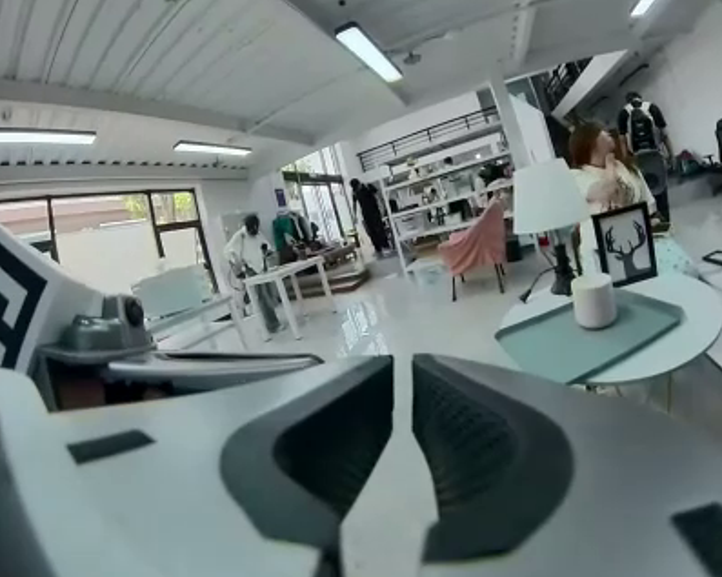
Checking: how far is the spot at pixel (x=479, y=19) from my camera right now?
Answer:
175 centimeters.
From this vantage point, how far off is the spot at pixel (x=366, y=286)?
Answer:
435 centimeters.
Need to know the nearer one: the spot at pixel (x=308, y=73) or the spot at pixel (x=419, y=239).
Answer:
The spot at pixel (x=308, y=73).
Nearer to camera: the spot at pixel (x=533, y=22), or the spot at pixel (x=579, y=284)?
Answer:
The spot at pixel (x=579, y=284).
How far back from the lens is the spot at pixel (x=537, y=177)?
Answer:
54 centimeters.
